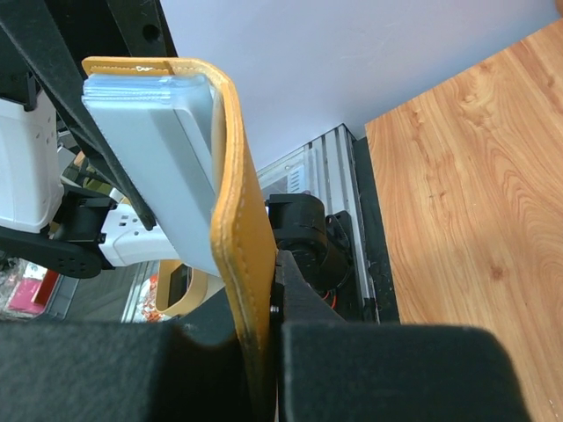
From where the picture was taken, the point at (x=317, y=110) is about 69.0 centimetres away.
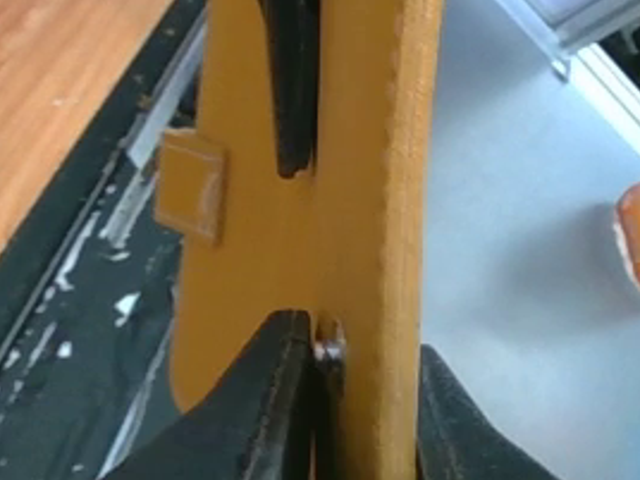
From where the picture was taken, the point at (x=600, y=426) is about 75.6 centimetres away.
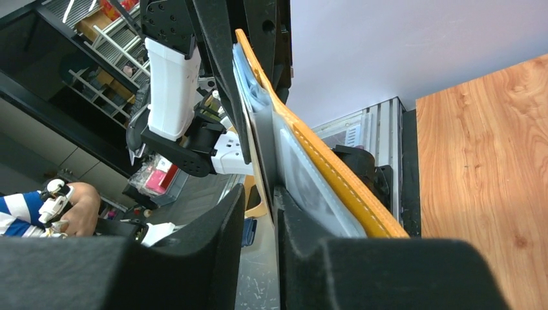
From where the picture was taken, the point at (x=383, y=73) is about 63.1 centimetres away.
